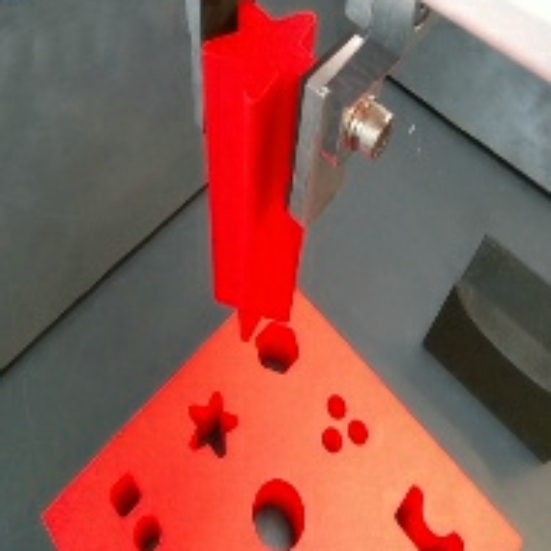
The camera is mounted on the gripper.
the depth at the spot at x=126, y=436?
approx. 326 millimeters
Judging by depth only, is the spot at x=221, y=137 nearer to the viewer than the spot at x=230, y=384?
yes
From this vantage point, how far off is the flat red block at x=210, y=491?
approx. 316 millimeters
Please give distance of the spot at x=410, y=520 from the flat red block at x=210, y=491.
approx. 146 millimeters
checking depth order, the spot at x=279, y=210 or the spot at x=398, y=462 nearer the camera?
the spot at x=279, y=210
In this picture, how far from the camera is the spot at x=410, y=520?
approx. 345 millimeters
From where this photo was taken, how far away is the spot at x=175, y=71?
approx. 459 millimeters
Tell me the distance between the spot at x=221, y=137 and the spot at x=175, y=71.
approx. 356 millimeters
